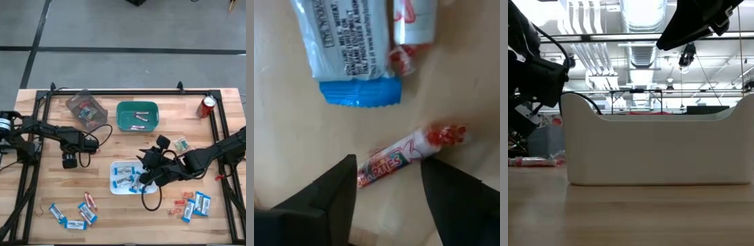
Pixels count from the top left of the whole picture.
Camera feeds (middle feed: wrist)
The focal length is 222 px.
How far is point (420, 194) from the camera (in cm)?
11.8
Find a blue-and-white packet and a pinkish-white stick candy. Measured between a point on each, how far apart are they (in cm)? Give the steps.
Blue-and-white packet: pixel (348, 47), depth ≈ 6.8 cm
Pinkish-white stick candy: pixel (408, 154), depth ≈ 10.0 cm
Offset in the image plane ≈ 4.4 cm
Depth offset = 10.0 - 6.8 = 3.2 cm
Distance = √(offset in the image plane² + depth offset²) = √(4.4² + 3.2²) = 5.4 cm
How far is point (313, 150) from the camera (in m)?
0.12
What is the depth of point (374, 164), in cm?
11.0
